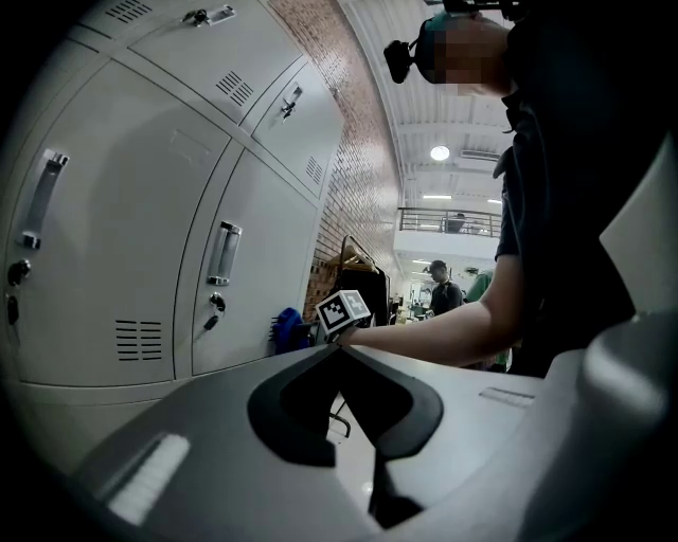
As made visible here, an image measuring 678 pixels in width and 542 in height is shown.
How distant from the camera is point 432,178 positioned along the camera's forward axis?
422.4 cm

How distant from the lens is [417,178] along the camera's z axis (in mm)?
4393

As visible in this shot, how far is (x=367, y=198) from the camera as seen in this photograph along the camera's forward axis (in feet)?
7.108

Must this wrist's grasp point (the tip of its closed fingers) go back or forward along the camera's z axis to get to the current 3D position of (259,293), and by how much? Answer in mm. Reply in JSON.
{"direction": "forward", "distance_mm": 202}

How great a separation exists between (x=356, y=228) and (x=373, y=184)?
3.286 ft

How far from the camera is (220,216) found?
8.71 inches

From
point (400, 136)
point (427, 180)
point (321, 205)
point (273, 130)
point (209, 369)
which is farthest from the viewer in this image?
point (427, 180)

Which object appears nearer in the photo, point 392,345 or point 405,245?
point 392,345

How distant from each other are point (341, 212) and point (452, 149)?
4494mm

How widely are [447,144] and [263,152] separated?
5304 mm

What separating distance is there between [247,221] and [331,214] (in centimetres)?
118.0

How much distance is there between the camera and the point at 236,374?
0.061m

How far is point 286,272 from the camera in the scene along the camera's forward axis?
38.1cm

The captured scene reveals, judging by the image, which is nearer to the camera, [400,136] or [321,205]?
[321,205]

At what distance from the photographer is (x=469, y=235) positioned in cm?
379.3

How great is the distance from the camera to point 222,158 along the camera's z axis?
19.9 cm

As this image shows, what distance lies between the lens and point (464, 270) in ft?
13.177

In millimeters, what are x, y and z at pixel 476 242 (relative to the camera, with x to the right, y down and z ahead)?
(3882, -745, 3689)

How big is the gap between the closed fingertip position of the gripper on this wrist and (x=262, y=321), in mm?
286

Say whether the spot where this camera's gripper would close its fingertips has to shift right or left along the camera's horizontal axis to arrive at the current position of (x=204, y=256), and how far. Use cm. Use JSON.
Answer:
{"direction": "left", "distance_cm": 21.8}

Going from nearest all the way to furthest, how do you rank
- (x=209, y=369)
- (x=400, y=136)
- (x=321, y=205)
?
1. (x=209, y=369)
2. (x=321, y=205)
3. (x=400, y=136)

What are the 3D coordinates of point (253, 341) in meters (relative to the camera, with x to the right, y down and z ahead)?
(-0.184, 0.157, 0.305)

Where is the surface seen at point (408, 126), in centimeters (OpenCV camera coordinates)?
(179.6, -371.2, 312.9)

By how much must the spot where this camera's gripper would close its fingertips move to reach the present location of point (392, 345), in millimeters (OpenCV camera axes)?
(89, 86, 157)

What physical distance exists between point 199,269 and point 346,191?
1648mm

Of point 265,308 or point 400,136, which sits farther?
point 400,136

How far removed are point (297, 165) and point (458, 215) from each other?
5.567m
